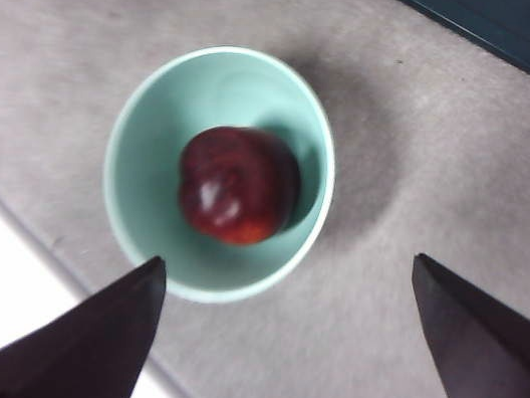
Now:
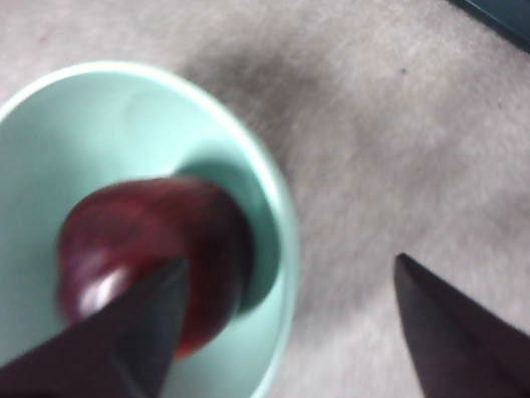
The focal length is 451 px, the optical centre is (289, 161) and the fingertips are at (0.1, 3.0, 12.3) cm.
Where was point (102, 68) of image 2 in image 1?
[217, 51]
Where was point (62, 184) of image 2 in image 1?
[173, 135]
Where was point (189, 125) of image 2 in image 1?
[261, 96]
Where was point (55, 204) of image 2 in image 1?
[168, 149]
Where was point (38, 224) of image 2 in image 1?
[157, 160]
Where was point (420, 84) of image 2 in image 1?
[410, 69]
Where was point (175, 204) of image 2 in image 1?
[256, 138]
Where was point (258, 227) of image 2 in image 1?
[304, 168]
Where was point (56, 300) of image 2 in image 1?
[181, 191]
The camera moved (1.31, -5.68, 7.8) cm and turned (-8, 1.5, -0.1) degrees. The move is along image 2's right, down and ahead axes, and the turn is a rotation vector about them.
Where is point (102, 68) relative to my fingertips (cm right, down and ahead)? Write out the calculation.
Same point in image 1: (217, 51)
Lens distortion: small
With the camera's turn undone = (217, 51) rotated by (8, -1.5, 0.1) degrees = (201, -19)
Shift in x = 201 − 102 = 99 px
Pixels from centre = 201 − 289 = -88 px
Depth = (focal length × move right − pixels from centre × move ahead) ÷ shift = (451 × 1.31 − (-88) × 7.8) ÷ 99 = (590.81 − (-686.4)) ÷ 99 = 1277.21 ÷ 99 = 12.9 cm
Right of the camera = (x − centre x) × depth ÷ focal length = (102 − 289) × 12.9 ÷ 451 = -5.3 cm
Down from the camera = (y − centre y) × depth ÷ focal length = (68 − 161) × 12.9 ÷ 451 = -2.7 cm
Offset = (right, down, depth) − fingertips = (-5.3, -2.7, 12.9) − (0.1, 3.0, 12.3) = (-5.4, -5.7, 0.6) cm
Would the fingertips close on that exact spot? no
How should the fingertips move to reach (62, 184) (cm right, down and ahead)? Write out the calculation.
Same point in image 1: (173, 135)
Lens distortion: small
With the camera's turn undone = (173, 135) rotated by (8, -1.5, 0.1) degrees = (158, 70)
Shift in y = 70 − 184 = -114 px
Pixels from centre = 70 − 161 = -91 px
Depth = (focal length × move down − pixels from centre × move ahead) ÷ shift = (451 × (-5.68) − (-91) × 7.8) ÷ (-114) = (-2561.68 − (-709.8)) ÷ (-114) = -1851.88 ÷ (-114) = 16.2 cm
Right of the camera = (x − centre x) × depth ÷ focal length = (62 − 289) × 16.2 ÷ 451 = -8.2 cm
Down from the camera = (y − centre y) × depth ÷ focal length = (184 − 161) × 16.2 ÷ 451 = 0.8 cm
Offset = (right, down, depth) − fingertips = (-8.2, 0.8, 16.2) − (0.1, 3.0, 12.3) = (-8.3, -2.2, 3.9) cm
Would the fingertips close on that exact spot? no
